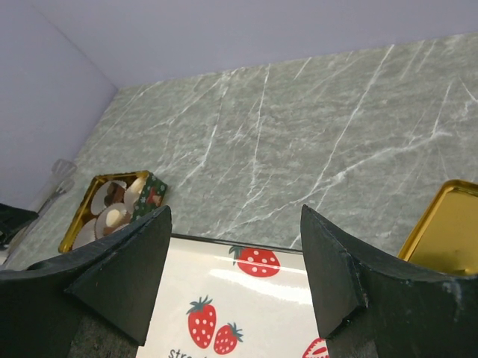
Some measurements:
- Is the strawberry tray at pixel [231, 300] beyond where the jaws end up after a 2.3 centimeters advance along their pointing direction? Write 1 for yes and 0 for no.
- 1
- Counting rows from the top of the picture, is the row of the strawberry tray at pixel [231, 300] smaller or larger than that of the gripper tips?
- Larger
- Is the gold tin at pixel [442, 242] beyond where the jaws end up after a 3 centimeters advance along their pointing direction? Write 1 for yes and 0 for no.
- 1
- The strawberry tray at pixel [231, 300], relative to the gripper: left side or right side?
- Left
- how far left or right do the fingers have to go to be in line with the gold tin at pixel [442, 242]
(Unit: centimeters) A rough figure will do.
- Right by 22 centimeters
